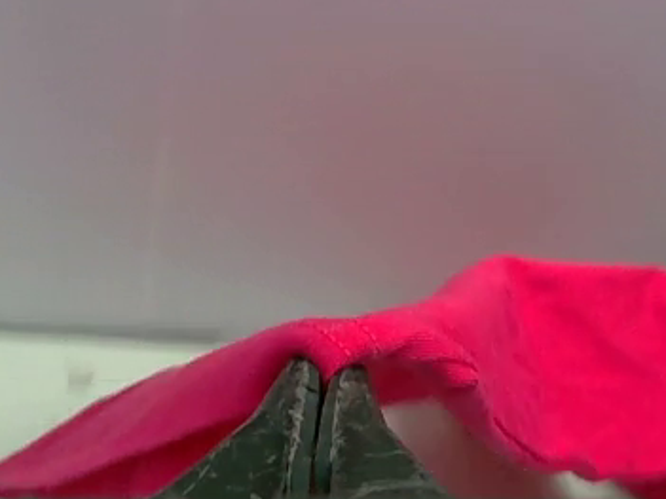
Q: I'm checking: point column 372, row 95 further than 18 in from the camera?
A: Yes
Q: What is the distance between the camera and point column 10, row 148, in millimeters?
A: 621 mm
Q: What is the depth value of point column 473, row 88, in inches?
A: 25.5 in
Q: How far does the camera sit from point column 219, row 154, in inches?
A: 25.8 in
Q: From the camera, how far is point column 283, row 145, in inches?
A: 25.9 in
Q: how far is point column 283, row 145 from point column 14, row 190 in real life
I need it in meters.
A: 0.233 m
